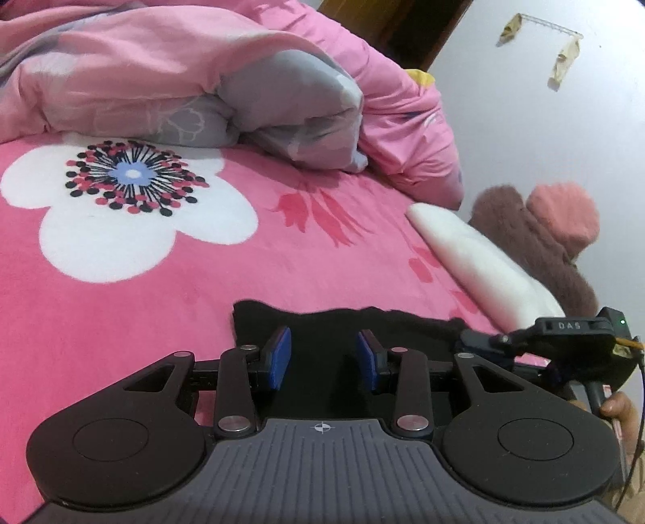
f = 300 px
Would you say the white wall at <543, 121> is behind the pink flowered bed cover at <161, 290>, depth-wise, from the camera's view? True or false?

true

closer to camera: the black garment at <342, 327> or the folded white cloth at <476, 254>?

the black garment

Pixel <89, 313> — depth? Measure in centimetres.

11.1 centimetres

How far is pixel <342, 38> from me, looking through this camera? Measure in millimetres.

376 millimetres

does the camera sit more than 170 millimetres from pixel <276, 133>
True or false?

true

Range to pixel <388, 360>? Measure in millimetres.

105 millimetres

